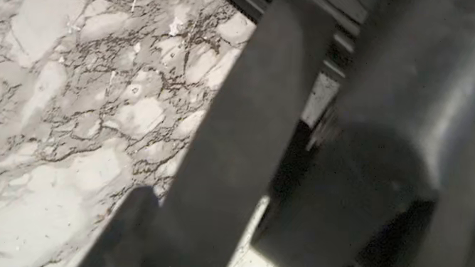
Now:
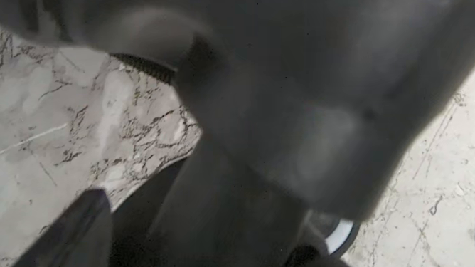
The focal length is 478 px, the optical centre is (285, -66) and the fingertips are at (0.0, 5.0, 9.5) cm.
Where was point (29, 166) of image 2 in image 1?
out of view
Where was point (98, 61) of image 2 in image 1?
[44, 48]
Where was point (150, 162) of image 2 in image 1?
[61, 148]
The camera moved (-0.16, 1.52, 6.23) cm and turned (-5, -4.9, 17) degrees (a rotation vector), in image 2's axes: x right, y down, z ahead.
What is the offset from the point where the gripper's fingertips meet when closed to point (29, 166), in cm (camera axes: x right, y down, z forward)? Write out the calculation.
Same point in image 1: out of view, so can't triangulate
Estimated depth ≈ 28.4 cm
Right of the camera ≈ -15.2 cm
Down from the camera ≈ 12.9 cm
From the fingertips = (right, down, depth) - fingertips = (-15.2, 12.9, 28.4) - (0.0, 5.0, 9.5) = (-15.2, 7.9, 18.9) cm
Between the fingers? no
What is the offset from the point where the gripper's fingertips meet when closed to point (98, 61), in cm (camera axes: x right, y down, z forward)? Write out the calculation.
Same point in image 1: (44, 48)
Lens distortion: small, but non-square pixels can throw off triangulation
Estimated depth ≈ 29.2 cm
Right of the camera ≈ -11.4 cm
Down from the camera ≈ 7.3 cm
From the fingertips = (right, down, depth) - fingertips = (-11.4, 7.3, 29.2) - (0.0, 5.0, 9.5) = (-11.4, 2.3, 19.7) cm
Between the fingers? no
